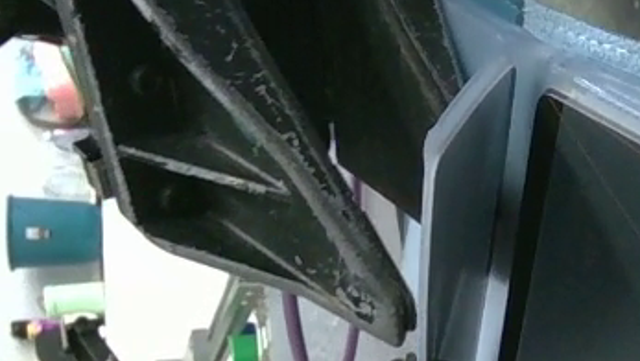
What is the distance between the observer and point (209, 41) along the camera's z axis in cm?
16.1

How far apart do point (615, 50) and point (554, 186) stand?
26mm

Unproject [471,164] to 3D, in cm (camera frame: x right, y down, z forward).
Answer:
(2.6, -0.3, 13.5)

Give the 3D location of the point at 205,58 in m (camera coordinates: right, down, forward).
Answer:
(-0.021, -0.023, 0.160)

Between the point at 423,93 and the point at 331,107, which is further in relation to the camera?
the point at 331,107

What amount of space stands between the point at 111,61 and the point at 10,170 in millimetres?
2834

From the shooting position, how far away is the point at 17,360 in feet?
8.791

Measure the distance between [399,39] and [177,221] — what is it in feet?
0.222

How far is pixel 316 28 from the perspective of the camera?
0.207 meters

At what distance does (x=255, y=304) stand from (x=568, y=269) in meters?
0.731

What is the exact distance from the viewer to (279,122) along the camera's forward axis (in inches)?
6.27

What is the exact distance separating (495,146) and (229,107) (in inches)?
2.04

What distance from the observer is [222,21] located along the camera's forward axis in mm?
163

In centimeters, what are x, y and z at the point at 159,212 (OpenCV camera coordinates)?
(-3.7, 0.8, 19.7)

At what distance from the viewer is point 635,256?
0.127 meters

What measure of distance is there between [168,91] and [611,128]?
0.102 m

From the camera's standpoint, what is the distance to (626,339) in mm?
132

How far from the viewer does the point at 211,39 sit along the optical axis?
0.529ft

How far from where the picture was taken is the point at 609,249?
0.131 meters
